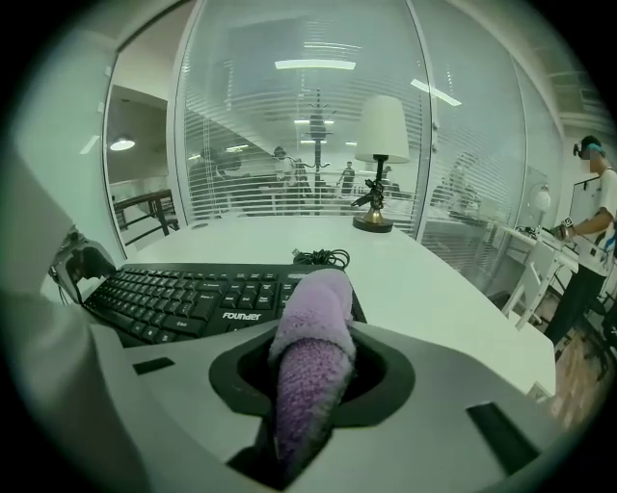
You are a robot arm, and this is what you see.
The spot at pixel (345, 288) and the spot at pixel (330, 132) differ in depth, and the closer of them is the spot at pixel (345, 288).
The distance of the spot at pixel (386, 258) from the spot at pixel (191, 148) is about 81.7 cm.
The distance from the camera to the spot at pixel (191, 148) is 44.9 cm.
By my estimate, the spot at pixel (225, 256) is 26.8 cm from the camera.
